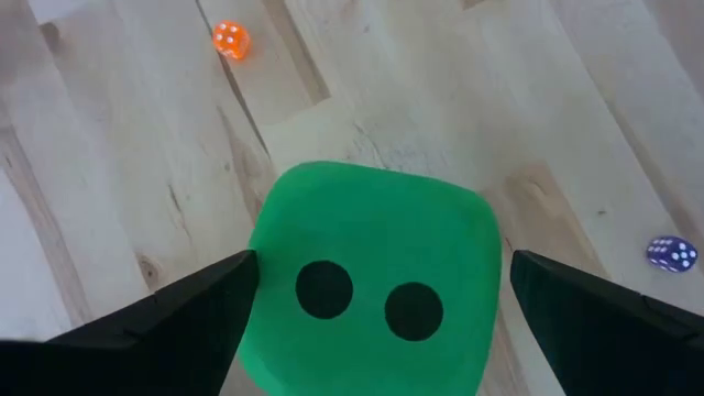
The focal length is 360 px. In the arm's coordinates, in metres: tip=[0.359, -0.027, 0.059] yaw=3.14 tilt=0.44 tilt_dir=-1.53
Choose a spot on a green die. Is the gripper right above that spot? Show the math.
Green die: at (375, 242)
Where the gripper would land: (387, 263)
Offset right in the picture ~ -0.003 m
Offset up in the picture ~ 0.007 m
Picture right, in the arm's axes = (cos(yaw), sin(yaw)) = (cos(3.14), sin(3.14)) = (-1.000, 0.002)
Picture up, in the arm's axes = (-sin(yaw), cos(yaw)) = (-0.002, -1.000)
Move = offset right * picture right + offset up * picture up = -0.003 * (-1.000, 0.002) + 0.007 * (-0.002, -1.000) = (0.003, -0.007) m
Target = tip + move = (0.359, -0.027) + (0.003, -0.007) = (0.362, -0.034) m
Distance to move = sqrt(0.003**2 + (-0.007)**2) = 0.008 m
Lined up (within 0.02 m)? 0.008 < 0.02, so yes
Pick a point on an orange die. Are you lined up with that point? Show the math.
Orange die: at (231, 36)
Where the gripper would land: (387, 263)
Offset right in the picture ~ -0.075 m
Offset up in the picture ~ 0.112 m
Picture right, in the arm's axes = (cos(yaw), sin(yaw)) = (cos(3.14), sin(3.14)) = (-1.000, 0.002)
Picture up, in the arm's axes = (-sin(yaw), cos(yaw)) = (-0.002, -1.000)
Move = offset right * picture right + offset up * picture up = -0.075 * (-1.000, 0.002) + 0.112 * (-0.002, -1.000) = (0.075, -0.112) m
Target = tip + move = (0.359, -0.027) + (0.075, -0.112) = (0.434, -0.139) m
Distance to move = sqrt(0.075**2 + (-0.112)**2) = 0.135 m
Lined up (within 0.02 m)? 0.135 >= 0.02, so no
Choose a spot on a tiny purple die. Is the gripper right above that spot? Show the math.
Tiny purple die: at (671, 253)
Where the gripper would land: (387, 263)
Offset right in the picture ~ 0.143 m
Offset up in the picture ~ -0.001 m
Picture right, in the arm's axes = (cos(yaw), sin(yaw)) = (cos(3.14), sin(3.14)) = (-1.000, 0.002)
Picture up, in the arm's axes = (-sin(yaw), cos(yaw)) = (-0.002, -1.000)
Move = offset right * picture right + offset up * picture up = 0.143 * (-1.000, 0.002) + (-0.001) * (-0.002, -1.000) = (-0.143, 0.001) m
Target = tip + move = (0.359, -0.027) + (-0.143, 0.001) = (0.216, -0.026) m
Distance to move = sqrt((-0.143)**2 + 0.001**2) = 0.143 m
Lined up (within 0.02 m)? 0.143 >= 0.02, so no
